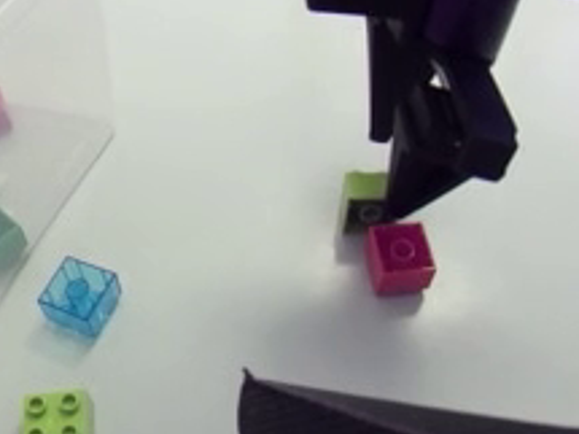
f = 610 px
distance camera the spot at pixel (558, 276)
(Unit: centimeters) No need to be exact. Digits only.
35
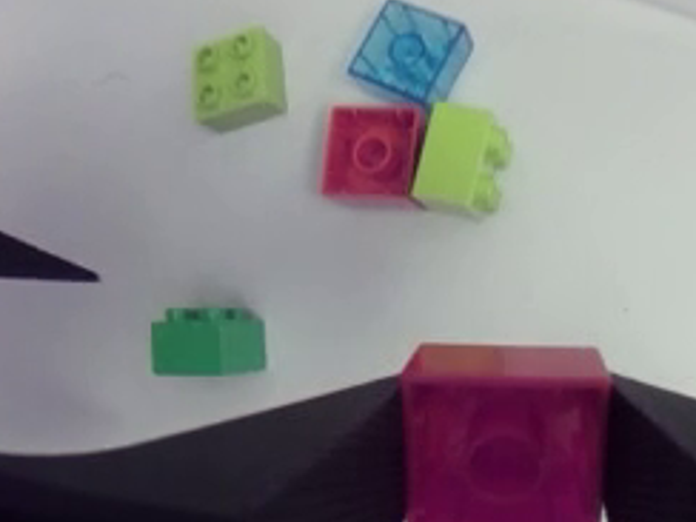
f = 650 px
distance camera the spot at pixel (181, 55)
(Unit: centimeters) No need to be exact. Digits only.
27
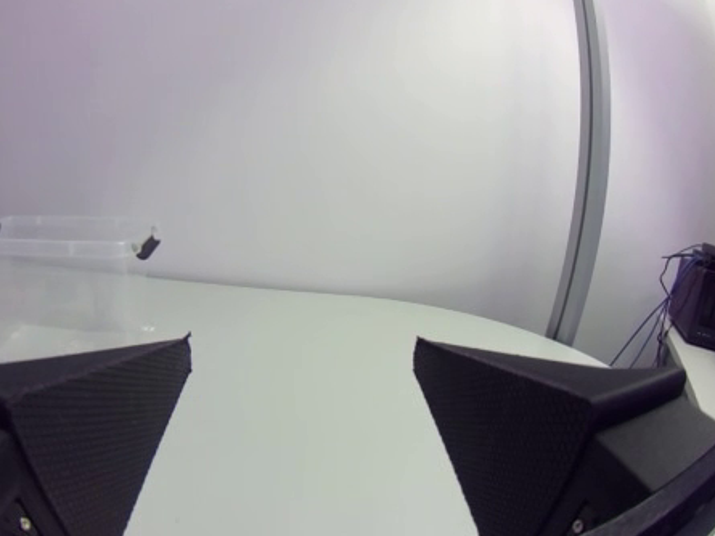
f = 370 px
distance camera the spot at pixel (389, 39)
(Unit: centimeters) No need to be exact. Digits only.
69
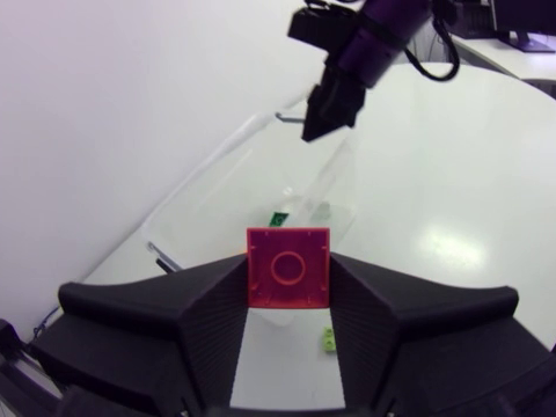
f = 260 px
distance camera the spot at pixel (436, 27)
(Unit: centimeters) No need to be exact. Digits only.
16
